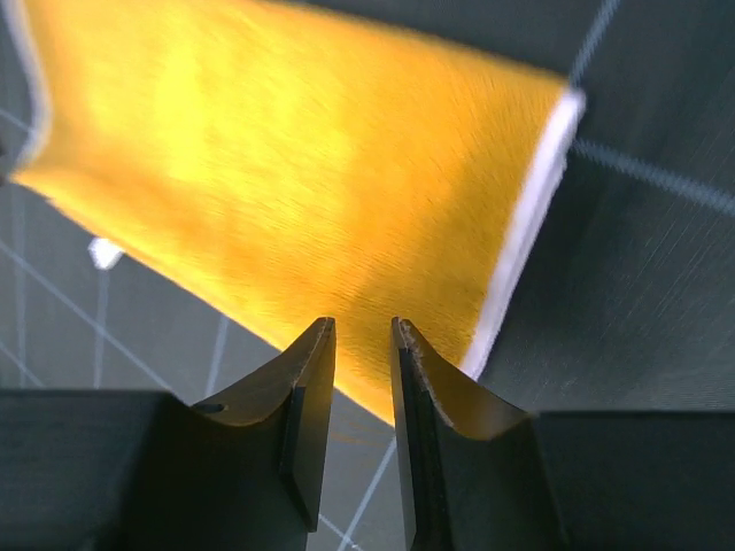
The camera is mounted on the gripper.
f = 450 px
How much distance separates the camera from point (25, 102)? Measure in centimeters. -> 29.0 cm
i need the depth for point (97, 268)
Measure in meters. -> 0.295 m
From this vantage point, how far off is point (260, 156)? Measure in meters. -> 0.187 m
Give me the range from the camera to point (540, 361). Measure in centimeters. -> 16.2 cm
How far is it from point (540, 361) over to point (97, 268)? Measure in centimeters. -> 27.8 cm
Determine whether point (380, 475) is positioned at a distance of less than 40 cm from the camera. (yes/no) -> yes
